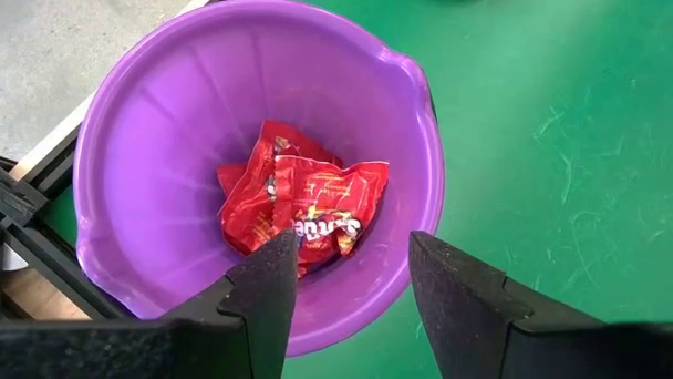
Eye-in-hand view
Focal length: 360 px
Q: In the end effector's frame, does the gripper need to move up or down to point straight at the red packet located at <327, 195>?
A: down
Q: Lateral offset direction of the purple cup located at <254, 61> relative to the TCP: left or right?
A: left
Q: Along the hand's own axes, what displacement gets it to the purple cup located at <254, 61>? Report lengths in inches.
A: 2.0in left, 2.0in up, 4.8in forward
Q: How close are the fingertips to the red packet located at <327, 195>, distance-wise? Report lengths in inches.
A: 4.5in
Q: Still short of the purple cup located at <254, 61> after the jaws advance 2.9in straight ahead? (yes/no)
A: yes
